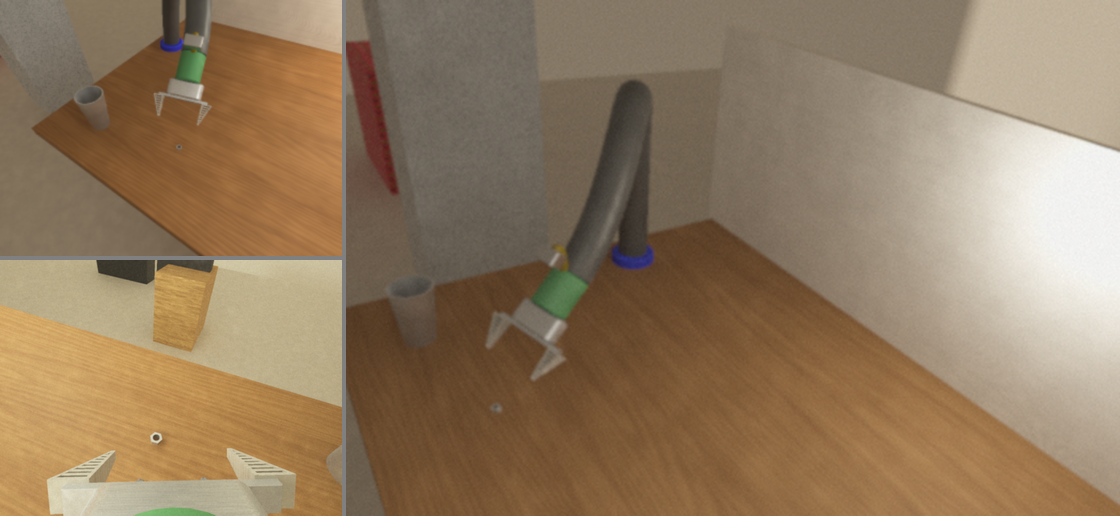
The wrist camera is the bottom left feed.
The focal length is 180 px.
Estimate depth: the point at (237,331). Give it in centimeters. Round it.
Answer: From the viewpoint of this photo, the point at (237,331) is 204 cm away.
Could you tell me how far apart the point at (237,331) and the nut at (155,435) really are? Give it in centimeters. Round it.
Answer: Straight-line distance, the point at (237,331) to the nut at (155,435): 209 cm.
I'd like to know how much farther the point at (158,273) is than the point at (216,422) from where the camera is. Give it in centimeters. Round it.
Answer: The distance from the camera to the point at (158,273) exceeds that to the point at (216,422) by 107 cm.
What is the depth value of the point at (221,346)? Give it in centimeters. Round it.
Answer: The point at (221,346) lies at roughly 181 cm from the camera.
How far from the camera would you say the nut at (155,435) is? Give it in centimeters. Round it.
Answer: The distance from the camera to the nut at (155,435) is 22 cm.
Which has the larger distance to the camera, the point at (19,300) or the point at (146,431)?
Answer: Comparing the point at (146,431) and the point at (19,300), the more distant object is the point at (19,300).
How far does the camera sit from the point at (141,329)? Give it in centimeters. Round it.
Answer: The distance between the camera and the point at (141,329) comes out to 188 cm.
If you measured straight from the point at (19,300) to the point at (216,422) with a ruler, what would you get? Give it in centimeters. Round it.
Answer: The actual distance between the point at (19,300) and the point at (216,422) is close to 268 cm.
